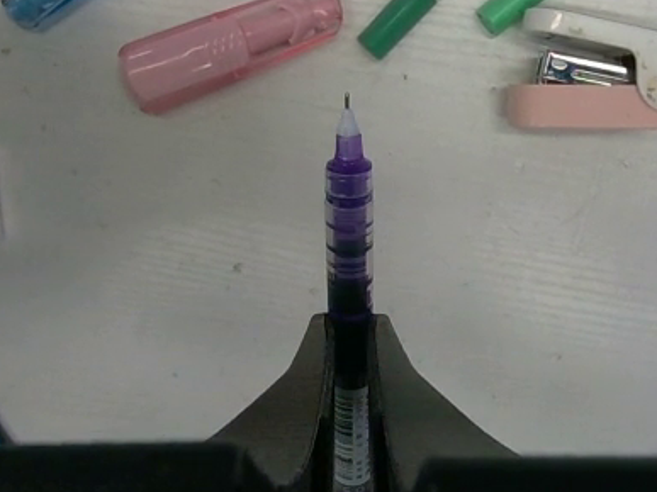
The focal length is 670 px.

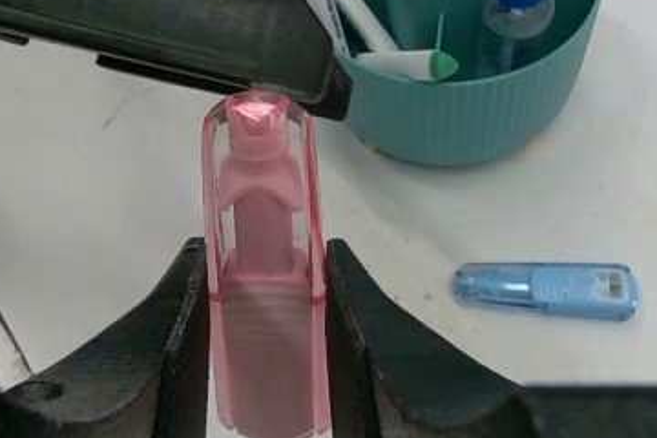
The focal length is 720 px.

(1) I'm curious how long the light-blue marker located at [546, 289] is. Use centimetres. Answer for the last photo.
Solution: 8.6 centimetres
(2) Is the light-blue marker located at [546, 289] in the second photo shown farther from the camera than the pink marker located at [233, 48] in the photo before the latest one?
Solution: Yes
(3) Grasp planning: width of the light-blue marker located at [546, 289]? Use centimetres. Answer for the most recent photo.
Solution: 2.4 centimetres
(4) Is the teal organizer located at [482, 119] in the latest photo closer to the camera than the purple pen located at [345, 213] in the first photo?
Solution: No
